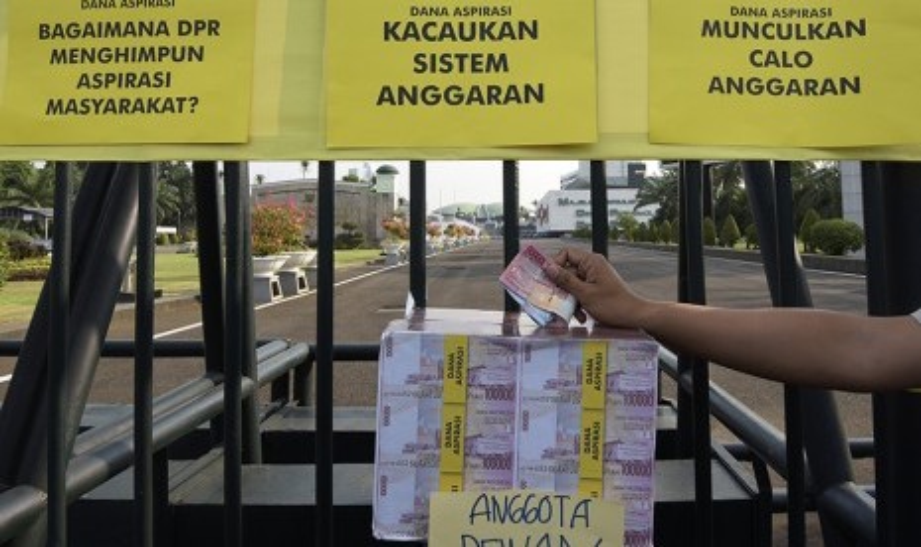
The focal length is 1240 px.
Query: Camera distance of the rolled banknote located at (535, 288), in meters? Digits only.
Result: 1.419
